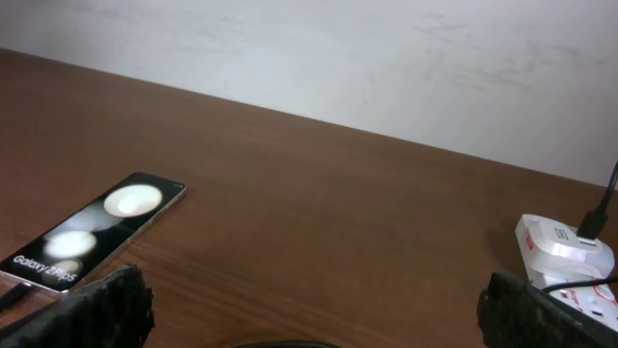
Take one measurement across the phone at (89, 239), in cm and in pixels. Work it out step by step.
Real size ≈ 16.5 cm
Endpoints: (26, 282), (175, 182)
Size in pixels = √((175 − 26)² + (282 − 182)²) = 179 px
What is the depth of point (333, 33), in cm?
58.1
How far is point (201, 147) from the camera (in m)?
0.511
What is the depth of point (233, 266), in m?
0.324
